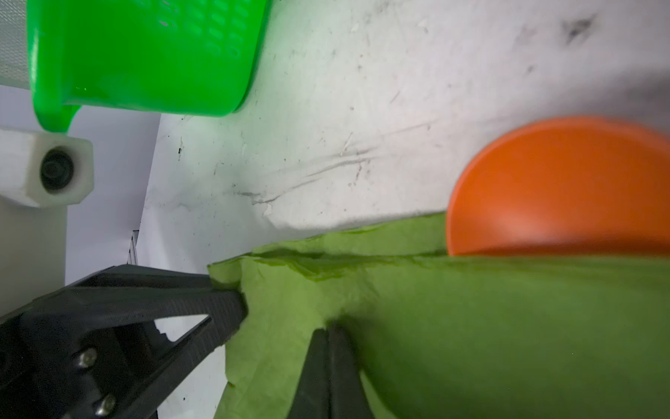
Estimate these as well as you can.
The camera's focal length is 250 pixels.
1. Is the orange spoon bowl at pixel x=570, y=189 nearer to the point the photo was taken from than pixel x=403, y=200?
Yes.
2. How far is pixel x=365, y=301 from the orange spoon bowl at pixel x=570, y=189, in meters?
0.060 meters.
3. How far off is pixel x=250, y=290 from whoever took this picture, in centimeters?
13.1 centimeters.
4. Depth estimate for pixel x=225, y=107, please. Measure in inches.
6.4 inches.
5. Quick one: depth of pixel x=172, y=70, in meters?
0.130 meters.
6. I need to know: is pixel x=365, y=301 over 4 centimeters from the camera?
Yes.
